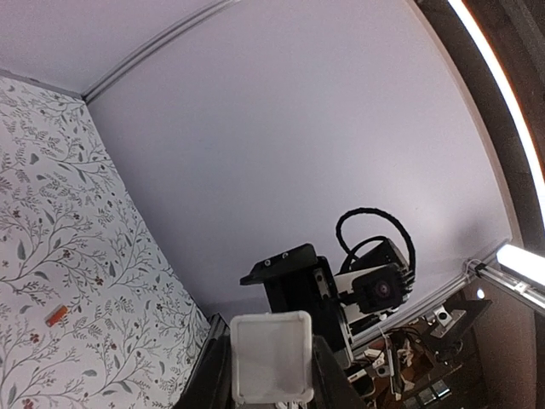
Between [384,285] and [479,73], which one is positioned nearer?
[384,285]

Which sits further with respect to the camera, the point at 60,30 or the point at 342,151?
the point at 342,151

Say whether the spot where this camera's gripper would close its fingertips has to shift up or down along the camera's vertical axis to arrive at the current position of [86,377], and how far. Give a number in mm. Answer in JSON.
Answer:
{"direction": "down", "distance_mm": 186}

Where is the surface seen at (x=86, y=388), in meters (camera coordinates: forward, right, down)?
(0.276, -0.243, 0.250)

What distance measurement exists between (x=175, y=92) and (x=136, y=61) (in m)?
0.157

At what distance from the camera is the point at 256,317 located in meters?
0.085

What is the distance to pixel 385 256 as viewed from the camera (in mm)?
306

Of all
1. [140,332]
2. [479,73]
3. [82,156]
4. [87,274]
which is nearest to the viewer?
[87,274]

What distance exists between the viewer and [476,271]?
0.687 m

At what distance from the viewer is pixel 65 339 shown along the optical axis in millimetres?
296

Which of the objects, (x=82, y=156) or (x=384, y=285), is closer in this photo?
(x=384, y=285)

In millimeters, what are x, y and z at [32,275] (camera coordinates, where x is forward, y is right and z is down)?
(298, -326, 103)

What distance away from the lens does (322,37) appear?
2.245 feet

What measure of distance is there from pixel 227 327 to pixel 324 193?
469 mm

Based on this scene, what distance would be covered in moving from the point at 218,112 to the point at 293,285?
56.0 centimetres

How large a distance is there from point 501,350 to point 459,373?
1.012m

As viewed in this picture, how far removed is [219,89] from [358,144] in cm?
38.6

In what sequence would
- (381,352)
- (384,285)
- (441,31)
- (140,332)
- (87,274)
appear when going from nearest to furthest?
1. (384,285)
2. (87,274)
3. (140,332)
4. (381,352)
5. (441,31)

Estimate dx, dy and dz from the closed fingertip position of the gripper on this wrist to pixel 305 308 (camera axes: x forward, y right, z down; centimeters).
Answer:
(17.0, 3.3, 5.1)

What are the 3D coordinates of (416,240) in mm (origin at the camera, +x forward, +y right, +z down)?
(735, 409, 112)

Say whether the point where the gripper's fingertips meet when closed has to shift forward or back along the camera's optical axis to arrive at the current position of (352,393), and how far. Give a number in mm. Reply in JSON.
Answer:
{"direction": "back", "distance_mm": 33}

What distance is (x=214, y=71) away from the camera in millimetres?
702

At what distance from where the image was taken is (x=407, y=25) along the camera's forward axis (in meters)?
0.670

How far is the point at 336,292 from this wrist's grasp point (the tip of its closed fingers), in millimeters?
187

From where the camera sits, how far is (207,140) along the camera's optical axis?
721 millimetres

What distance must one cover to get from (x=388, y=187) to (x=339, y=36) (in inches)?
16.80

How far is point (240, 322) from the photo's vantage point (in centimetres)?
8.5
